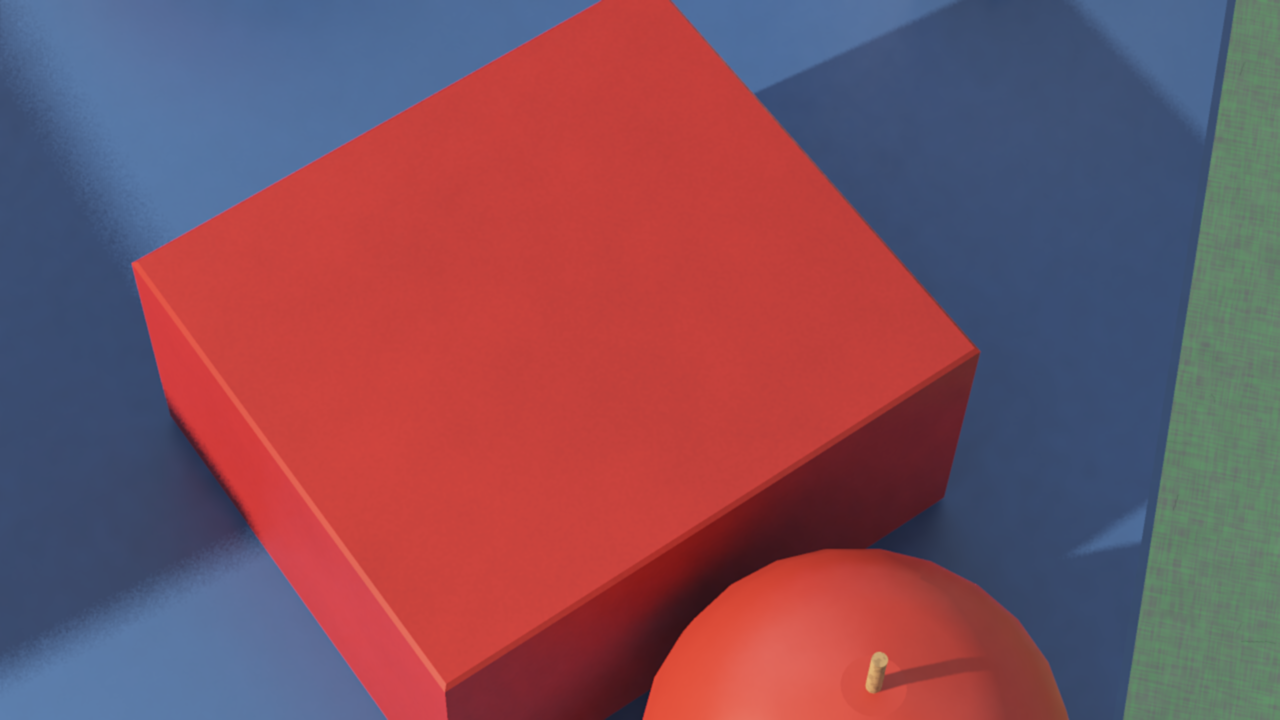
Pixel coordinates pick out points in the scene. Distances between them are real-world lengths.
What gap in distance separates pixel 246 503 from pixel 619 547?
0.283ft

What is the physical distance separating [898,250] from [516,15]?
9.5 centimetres

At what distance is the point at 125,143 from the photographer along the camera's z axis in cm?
57.2

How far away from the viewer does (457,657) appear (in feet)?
1.499

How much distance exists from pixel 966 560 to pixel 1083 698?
34mm

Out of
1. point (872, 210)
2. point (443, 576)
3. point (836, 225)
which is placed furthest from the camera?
point (872, 210)

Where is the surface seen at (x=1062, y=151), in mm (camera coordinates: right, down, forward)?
(85, -42, 576)

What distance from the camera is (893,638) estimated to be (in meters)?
0.450

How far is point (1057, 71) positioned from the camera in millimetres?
586

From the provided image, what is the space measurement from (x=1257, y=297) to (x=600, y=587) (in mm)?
1154

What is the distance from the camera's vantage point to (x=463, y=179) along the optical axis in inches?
19.77

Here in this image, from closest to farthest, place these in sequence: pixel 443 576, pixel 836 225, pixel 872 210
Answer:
pixel 443 576 < pixel 836 225 < pixel 872 210

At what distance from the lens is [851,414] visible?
0.480m

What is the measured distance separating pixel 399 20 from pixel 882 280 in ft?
0.470

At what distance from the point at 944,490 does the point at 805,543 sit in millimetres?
38

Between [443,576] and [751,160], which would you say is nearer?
[443,576]

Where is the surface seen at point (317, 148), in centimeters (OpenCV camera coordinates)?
(-6.5, -4.2, 57.3)

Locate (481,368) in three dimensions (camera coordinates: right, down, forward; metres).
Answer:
(-0.027, 0.001, 0.483)

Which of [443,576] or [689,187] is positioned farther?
[689,187]

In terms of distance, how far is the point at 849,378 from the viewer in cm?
48.4

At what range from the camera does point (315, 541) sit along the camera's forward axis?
482 millimetres

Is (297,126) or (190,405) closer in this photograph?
(190,405)

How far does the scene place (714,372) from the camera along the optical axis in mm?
484
